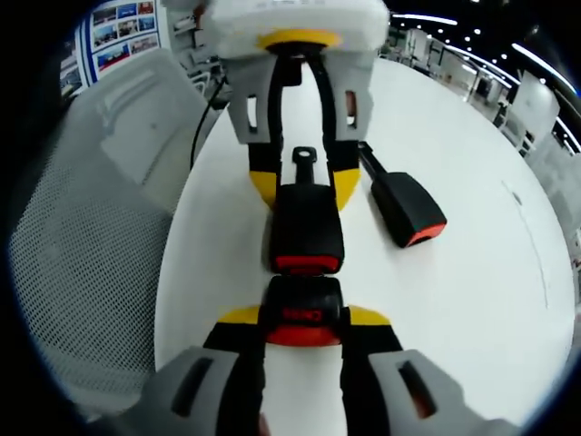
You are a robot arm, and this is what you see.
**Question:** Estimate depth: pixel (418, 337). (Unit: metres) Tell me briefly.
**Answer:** The camera is separated from pixel (418, 337) by 0.106 metres.

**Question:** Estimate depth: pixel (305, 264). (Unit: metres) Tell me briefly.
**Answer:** The camera is separated from pixel (305, 264) by 0.121 metres.

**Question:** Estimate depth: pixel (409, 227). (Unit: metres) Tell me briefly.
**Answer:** The camera is separated from pixel (409, 227) by 0.131 metres.

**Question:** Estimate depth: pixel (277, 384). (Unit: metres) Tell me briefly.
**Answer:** The camera is separated from pixel (277, 384) by 0.095 metres.

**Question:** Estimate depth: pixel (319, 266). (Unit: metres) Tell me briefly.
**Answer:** The camera is separated from pixel (319, 266) by 0.121 metres.

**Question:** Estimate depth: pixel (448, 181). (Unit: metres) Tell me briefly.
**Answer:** The camera is separated from pixel (448, 181) by 0.197 metres.

